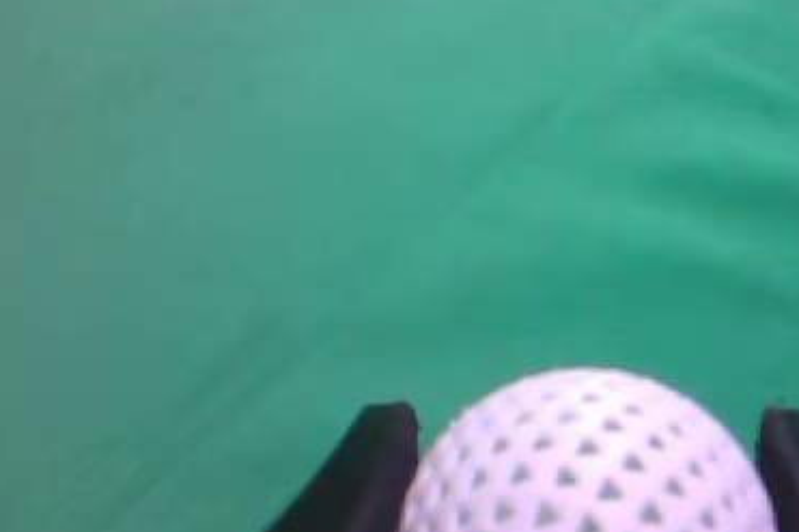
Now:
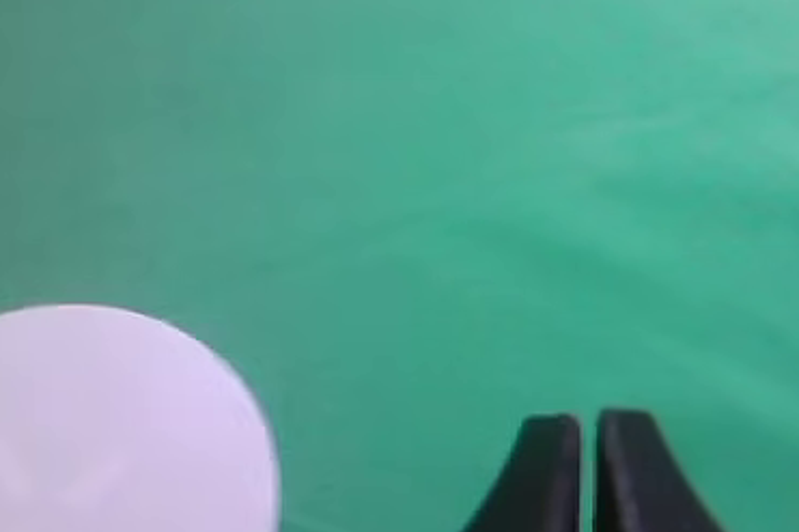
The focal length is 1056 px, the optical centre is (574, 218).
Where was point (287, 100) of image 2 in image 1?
out of view
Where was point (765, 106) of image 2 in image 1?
[517, 158]
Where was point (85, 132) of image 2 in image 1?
out of view
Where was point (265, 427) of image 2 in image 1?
out of view
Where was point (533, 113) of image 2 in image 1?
[237, 280]
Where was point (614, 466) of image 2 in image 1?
on the gripper
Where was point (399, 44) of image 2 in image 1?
[30, 256]
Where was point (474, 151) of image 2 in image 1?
[182, 362]
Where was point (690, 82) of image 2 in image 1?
[417, 162]
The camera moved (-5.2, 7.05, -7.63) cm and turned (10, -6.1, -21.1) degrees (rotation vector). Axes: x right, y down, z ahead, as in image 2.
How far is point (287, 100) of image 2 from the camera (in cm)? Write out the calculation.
In image 1: out of view, so can't triangulate
Estimated depth ≈ 34.5 cm
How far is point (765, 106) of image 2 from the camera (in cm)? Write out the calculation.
In image 1: (517, 158)
Lens distortion: small
With the camera's turn undone = (517, 158) rotated by (-10, 6.1, 21.1) degrees = (619, 343)
Disparity in y = 343 − 106 = 237 px
Pixels from centre = 343 − 218 = 125 px
Depth = (focal length × move down − pixels from centre × move ahead) ÷ disparity = (1056 × 7.05 − 125 × (-7.63)) ÷ 237 = (7444.8 − (-953.75)) ÷ 237 = 8398.55 ÷ 237 = 35.4 cm
